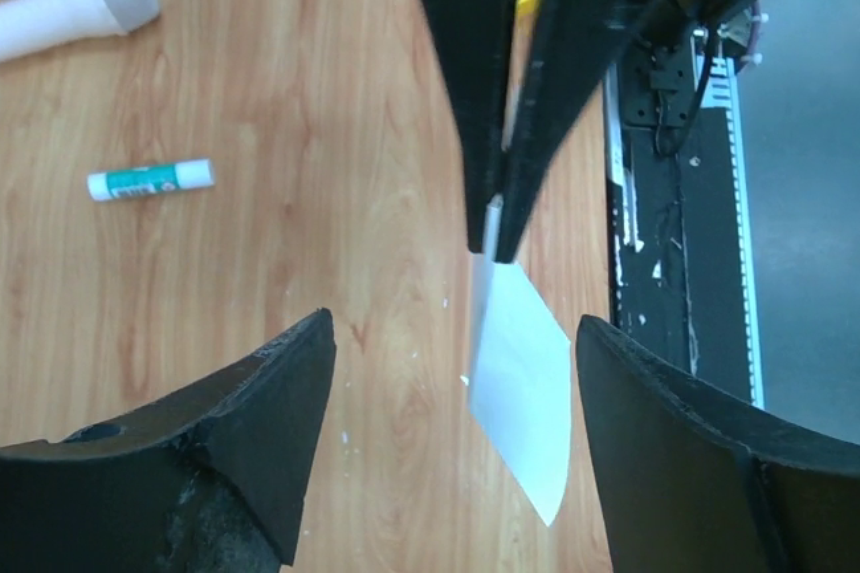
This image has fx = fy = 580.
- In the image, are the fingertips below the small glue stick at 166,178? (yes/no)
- Yes.
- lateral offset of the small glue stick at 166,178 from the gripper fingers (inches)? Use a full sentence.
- The left-right offset of the small glue stick at 166,178 with respect to the end effector is 8.3 in left.
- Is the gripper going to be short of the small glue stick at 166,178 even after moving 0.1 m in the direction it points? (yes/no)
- Yes.
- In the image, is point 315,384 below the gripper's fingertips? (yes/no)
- Yes.
